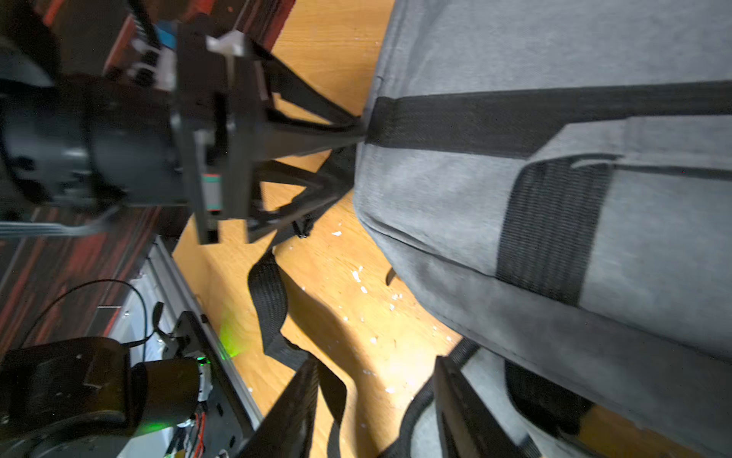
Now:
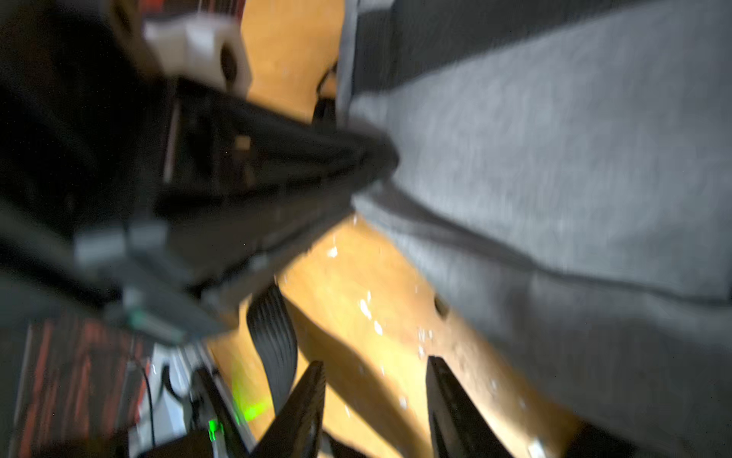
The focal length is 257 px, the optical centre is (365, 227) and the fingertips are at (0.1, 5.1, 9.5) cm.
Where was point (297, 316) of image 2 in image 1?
[288, 282]
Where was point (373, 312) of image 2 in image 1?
[361, 278]
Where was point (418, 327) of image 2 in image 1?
[392, 291]
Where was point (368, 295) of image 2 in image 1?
[360, 267]
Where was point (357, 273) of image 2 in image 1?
[353, 251]
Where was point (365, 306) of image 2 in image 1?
[356, 274]
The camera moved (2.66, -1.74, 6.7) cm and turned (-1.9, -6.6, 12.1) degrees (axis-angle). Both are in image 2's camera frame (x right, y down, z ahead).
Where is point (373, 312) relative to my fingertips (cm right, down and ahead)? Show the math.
Match in image 1: (361, 278)
Lens distortion: small
Corrected for the turn = (361, 278) rotated by (1.9, 6.6, -12.1) degrees = (400, 266)
Disparity in y = 266 - 312 = -46 px
Pixels from centre = 266 - 227 = 39 px
Depth = (focal length * move down - pixels from centre * move ahead) / disparity = (257 * (-1.74) - 39 * 6.7) / (-46) = (-447.18 - 261.3) / (-46) = -708.48 / (-46) = 15.4 cm
Right of the camera: about 0.5 cm
Down from the camera: about 4.8 cm
Offset = (right, down, depth) - fingertips = (0.5, 4.8, 15.4) - (0.1, 5.1, 9.5) = (0.4, -0.3, 5.9) cm
Would the fingertips close on that exact spot? no
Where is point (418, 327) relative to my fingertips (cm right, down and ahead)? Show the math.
Match in image 1: (392, 291)
Lens distortion: small
Corrected for the turn = (392, 291) rotated by (1.9, 6.6, -12.1) degrees = (434, 273)
Disparity in y = 273 - 327 = -54 px
Pixels from centre = 273 - 227 = 46 px
Depth = (focal length * move down - pixels from centre * move ahead) / disparity = (257 * (-1.74) - 46 * 6.7) / (-54) = (-447.18 - 308.2) / (-54) = -755.38 / (-54) = 14.0 cm
Right of the camera: about 2.9 cm
Down from the camera: about 5.1 cm
Offset = (right, down, depth) - fingertips = (2.9, 5.1, 14.0) - (0.1, 5.1, 9.5) = (2.8, 0.0, 4.5) cm
Would the fingertips close on that exact spot? no
